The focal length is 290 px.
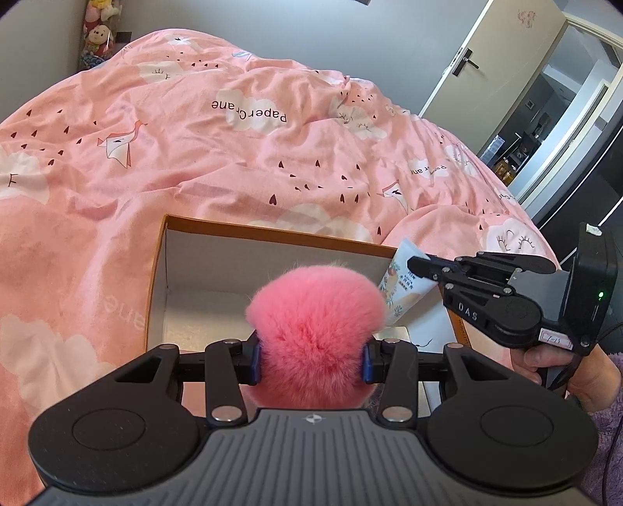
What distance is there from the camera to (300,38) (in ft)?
4.899

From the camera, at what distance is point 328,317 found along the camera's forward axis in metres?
0.118

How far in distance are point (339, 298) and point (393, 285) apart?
0.644ft

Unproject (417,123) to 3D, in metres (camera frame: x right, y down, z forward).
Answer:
(0.449, -0.584, 1.091)

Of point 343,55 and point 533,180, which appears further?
point 533,180

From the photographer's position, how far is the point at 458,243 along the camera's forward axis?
0.482m

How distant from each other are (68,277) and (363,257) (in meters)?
0.325

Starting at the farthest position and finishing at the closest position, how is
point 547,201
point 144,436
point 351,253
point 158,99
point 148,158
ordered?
point 547,201 → point 158,99 → point 148,158 → point 351,253 → point 144,436

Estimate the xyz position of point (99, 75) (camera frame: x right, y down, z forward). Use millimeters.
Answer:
(-490, -425, 427)

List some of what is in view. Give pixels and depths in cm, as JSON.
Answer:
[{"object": "bed", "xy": [234, 164], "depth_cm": 39.8}, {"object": "pink pompom", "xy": [317, 323], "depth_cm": 11.7}, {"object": "open box", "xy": [156, 273], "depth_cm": 19.4}]

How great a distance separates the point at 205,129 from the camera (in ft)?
1.539

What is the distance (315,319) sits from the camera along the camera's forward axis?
0.387 ft

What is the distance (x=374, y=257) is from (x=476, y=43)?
2175mm

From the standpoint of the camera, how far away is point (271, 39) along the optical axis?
147.6 cm

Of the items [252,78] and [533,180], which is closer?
[252,78]

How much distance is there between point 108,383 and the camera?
6.1cm

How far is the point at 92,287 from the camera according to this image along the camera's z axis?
22.3 cm

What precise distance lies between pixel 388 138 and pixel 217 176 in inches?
24.42
